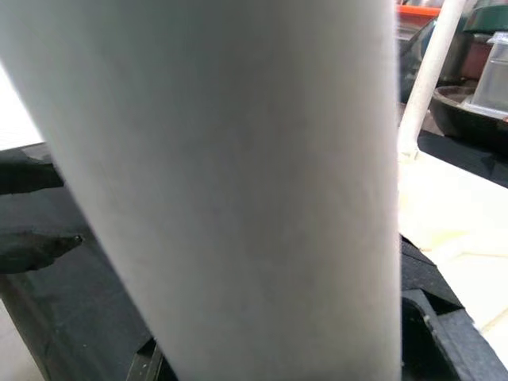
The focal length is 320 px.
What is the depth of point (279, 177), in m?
0.048
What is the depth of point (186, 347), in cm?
6.1
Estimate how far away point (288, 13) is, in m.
0.040
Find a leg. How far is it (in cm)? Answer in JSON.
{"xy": [239, 182], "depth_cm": 4.8}
